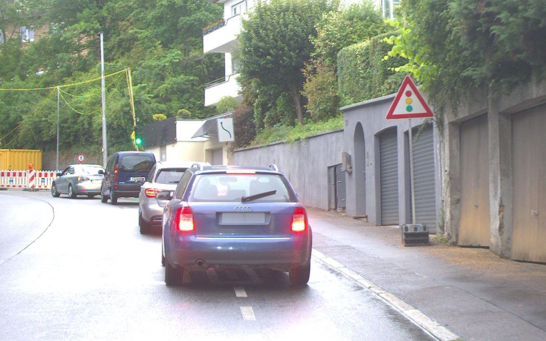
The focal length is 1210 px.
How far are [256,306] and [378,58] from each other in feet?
63.1

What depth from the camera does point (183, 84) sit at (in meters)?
67.4

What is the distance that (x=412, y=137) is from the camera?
23.6m

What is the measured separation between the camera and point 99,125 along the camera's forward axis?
6895cm

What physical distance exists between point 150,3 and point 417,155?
188 feet

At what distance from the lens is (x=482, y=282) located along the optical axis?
14.2 metres

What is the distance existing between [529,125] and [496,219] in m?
1.98

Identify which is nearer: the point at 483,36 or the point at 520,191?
the point at 483,36

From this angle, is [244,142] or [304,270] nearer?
[304,270]

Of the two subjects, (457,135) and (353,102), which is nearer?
(457,135)

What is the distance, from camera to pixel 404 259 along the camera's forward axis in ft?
58.1

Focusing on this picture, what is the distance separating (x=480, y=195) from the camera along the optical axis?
63.9 feet

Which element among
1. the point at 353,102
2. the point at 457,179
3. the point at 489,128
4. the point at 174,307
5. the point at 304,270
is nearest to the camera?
the point at 174,307

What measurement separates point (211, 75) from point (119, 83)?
17.9 ft

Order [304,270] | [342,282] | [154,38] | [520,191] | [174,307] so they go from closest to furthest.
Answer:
[174,307]
[304,270]
[342,282]
[520,191]
[154,38]

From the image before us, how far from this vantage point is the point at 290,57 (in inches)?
1586

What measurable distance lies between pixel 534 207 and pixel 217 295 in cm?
520

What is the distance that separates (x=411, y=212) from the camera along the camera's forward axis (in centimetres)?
2383

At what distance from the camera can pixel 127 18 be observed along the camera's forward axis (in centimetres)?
7660

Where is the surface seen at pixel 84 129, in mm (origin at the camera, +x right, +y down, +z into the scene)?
(-11008, -2402, 70844)

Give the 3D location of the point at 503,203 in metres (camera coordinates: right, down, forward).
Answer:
(3.33, 0.47, 17.42)

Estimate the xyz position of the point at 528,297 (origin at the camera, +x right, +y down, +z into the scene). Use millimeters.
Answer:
(2625, 1294, 12409)

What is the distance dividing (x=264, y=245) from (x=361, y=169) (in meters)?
15.4
